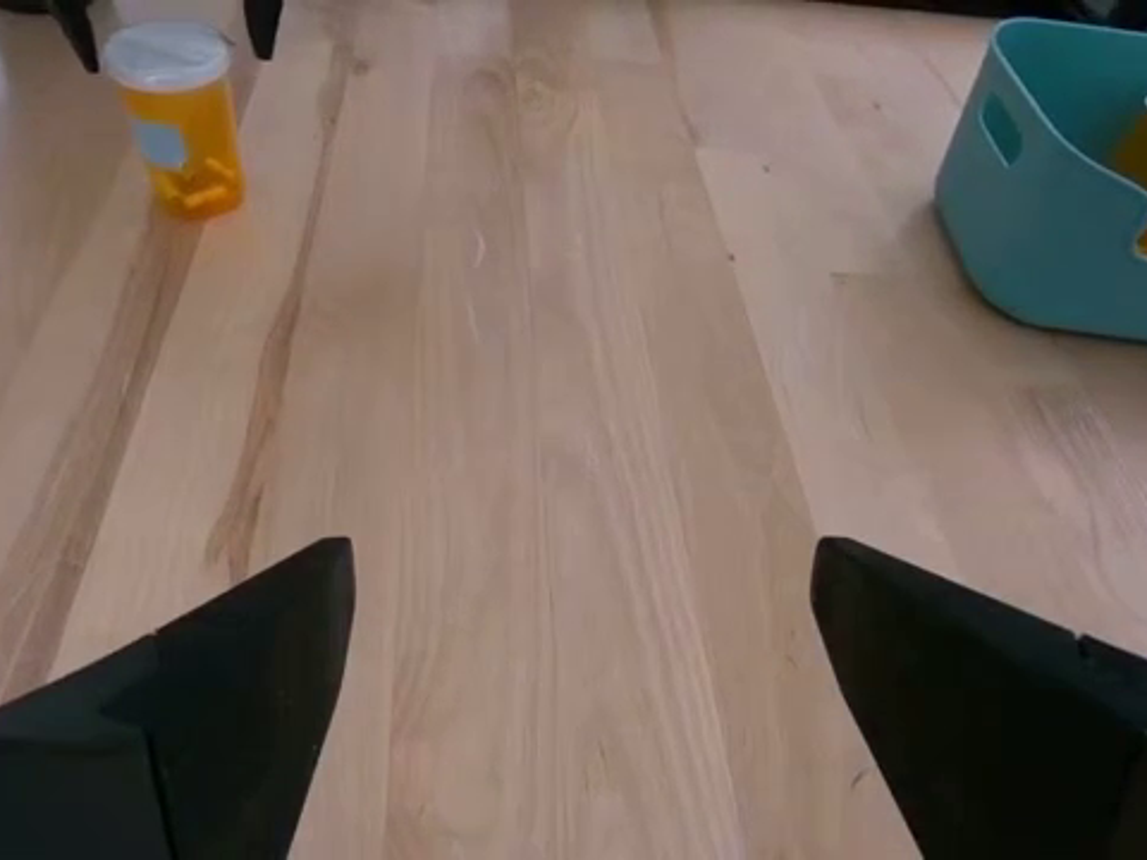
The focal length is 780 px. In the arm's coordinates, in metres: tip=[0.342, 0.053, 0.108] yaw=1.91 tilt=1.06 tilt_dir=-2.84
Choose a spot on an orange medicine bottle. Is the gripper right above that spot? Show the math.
Orange medicine bottle: at (166, 56)
Spot straight below the gripper: (516, 801)
Error right in the picture ≈ -0.139 m
Error up in the picture ≈ 0.242 m
Picture right, in the arm's axes = (cos(yaw), sin(yaw)) = (cos(1.91), sin(1.91)) = (-0.333, 0.943)
Picture up, in the arm's axes = (-sin(yaw), cos(yaw)) = (-0.943, -0.333)
Move = error right × picture right + error up × picture up = -0.139 × (-0.333, 0.943) + 0.242 × (-0.943, -0.333) = (-0.182, -0.212) m
Target = tip + move = (0.342, 0.053) + (-0.182, -0.212) = (0.160, -0.159) m
Distance to move = √((-0.182)² + (-0.212)²) = 0.279 m
Lined up (within 0.02 m)? 0.279 ≥ 0.02, so no
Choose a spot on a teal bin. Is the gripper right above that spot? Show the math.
Teal bin: at (1043, 216)
Spot straight below the gripper: (516, 801)
Error right in the picture ≈ 0.208 m
Error up in the picture ≈ 0.208 m
Picture right, in the arm's axes = (cos(yaw), sin(yaw)) = (cos(1.91), sin(1.91)) = (-0.333, 0.943)
Picture up, in the arm's axes = (-sin(yaw), cos(yaw)) = (-0.943, -0.333)
Move = error right × picture right + error up × picture up = 0.208 × (-0.333, 0.943) + 0.208 × (-0.943, -0.333) = (-0.265, 0.127) m
Target = tip + move = (0.342, 0.053) + (-0.265, 0.127) = (0.077, 0.180) m
Distance to move = √((-0.265)² + 0.127²) = 0.294 m
Lined up (within 0.02 m)? 0.294 ≥ 0.02, so no
